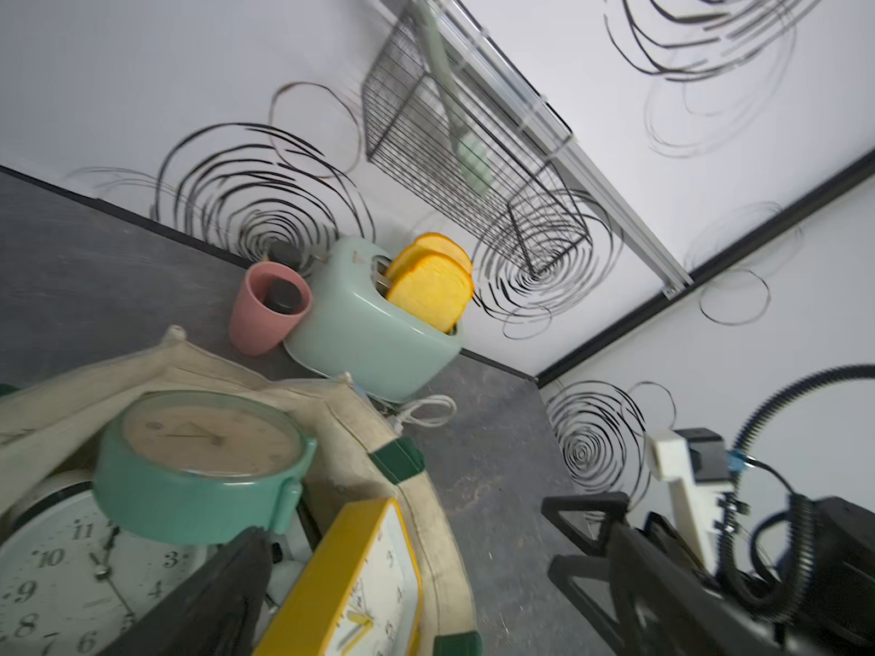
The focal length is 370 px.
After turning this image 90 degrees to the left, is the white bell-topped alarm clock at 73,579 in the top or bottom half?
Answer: bottom
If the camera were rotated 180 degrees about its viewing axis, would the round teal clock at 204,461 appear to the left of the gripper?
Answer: no
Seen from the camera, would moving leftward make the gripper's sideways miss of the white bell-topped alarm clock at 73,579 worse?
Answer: no
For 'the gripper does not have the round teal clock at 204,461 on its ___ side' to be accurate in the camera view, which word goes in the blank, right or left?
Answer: right
